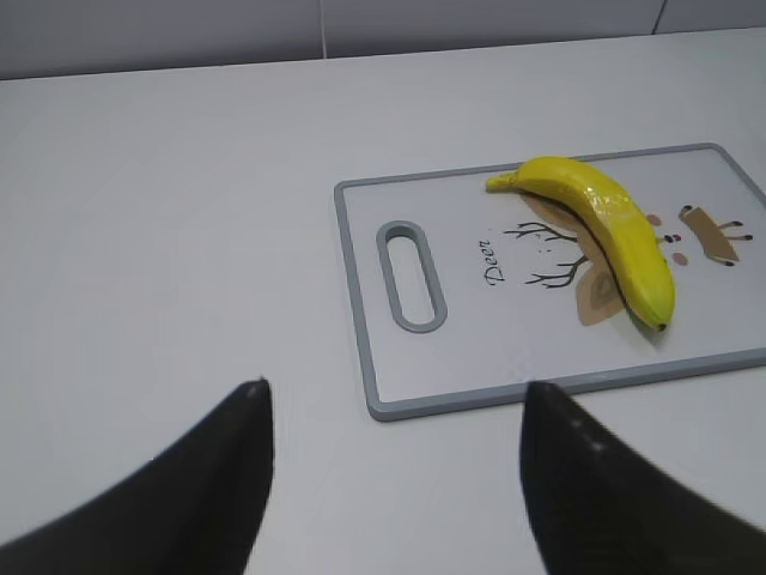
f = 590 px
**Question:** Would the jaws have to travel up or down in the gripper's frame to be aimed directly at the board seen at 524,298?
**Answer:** down

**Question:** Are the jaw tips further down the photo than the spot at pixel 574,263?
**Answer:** yes

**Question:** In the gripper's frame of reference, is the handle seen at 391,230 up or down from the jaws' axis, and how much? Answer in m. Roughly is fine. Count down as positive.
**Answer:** 0.06

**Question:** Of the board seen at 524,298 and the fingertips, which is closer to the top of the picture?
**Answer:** the board seen at 524,298

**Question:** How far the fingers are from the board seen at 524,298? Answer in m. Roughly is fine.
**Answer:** 0.32

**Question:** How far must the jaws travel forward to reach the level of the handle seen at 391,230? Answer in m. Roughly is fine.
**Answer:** 0.36

